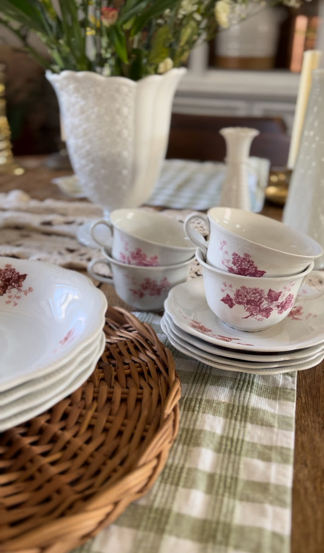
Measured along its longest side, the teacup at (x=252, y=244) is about 14 cm.
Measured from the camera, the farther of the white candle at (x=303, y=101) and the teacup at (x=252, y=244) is the white candle.
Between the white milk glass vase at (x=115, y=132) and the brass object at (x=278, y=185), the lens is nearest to the white milk glass vase.
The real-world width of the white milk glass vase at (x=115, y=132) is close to 17 cm.
